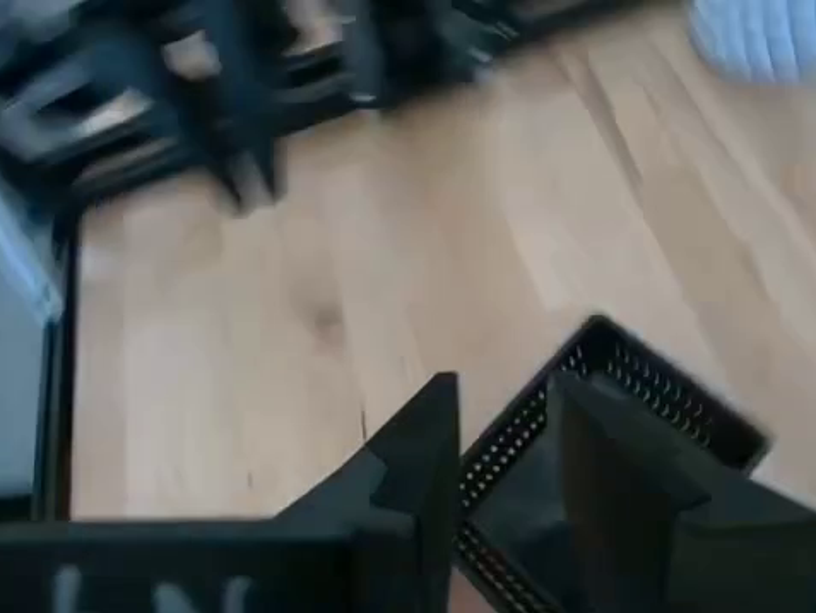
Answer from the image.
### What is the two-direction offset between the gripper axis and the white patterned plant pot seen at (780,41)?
Right: 23.0 centimetres / up: 9.8 centimetres.

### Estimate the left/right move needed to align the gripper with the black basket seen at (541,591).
Right: 3.8 centimetres.

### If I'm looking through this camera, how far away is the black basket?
Approximately 28.0 centimetres.

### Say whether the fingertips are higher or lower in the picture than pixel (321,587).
Higher.

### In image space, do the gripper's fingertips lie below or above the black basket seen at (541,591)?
Above.

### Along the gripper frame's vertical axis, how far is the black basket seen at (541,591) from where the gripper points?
Down: 17.7 centimetres.

